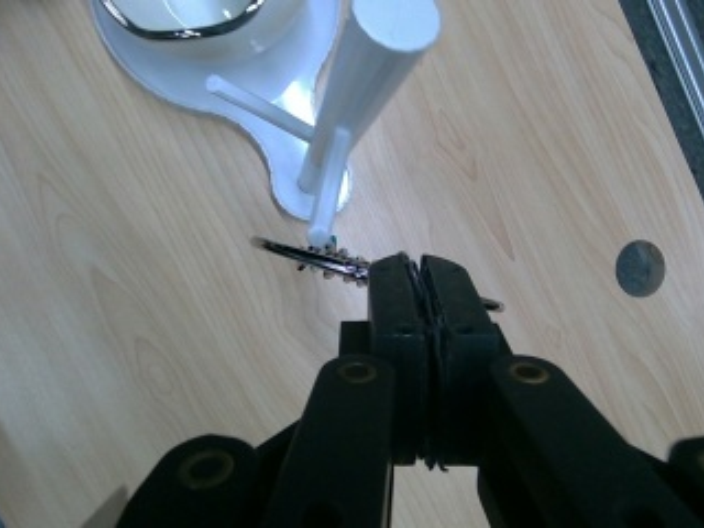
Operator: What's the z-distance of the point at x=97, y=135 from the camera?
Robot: 33.1 cm
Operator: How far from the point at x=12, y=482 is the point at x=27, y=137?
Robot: 23.1 cm
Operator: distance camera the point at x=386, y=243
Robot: 36.3 cm
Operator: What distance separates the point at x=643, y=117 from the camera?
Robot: 39.4 cm
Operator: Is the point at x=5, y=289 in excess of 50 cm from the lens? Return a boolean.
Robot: False
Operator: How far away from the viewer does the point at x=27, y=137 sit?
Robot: 32.4 cm
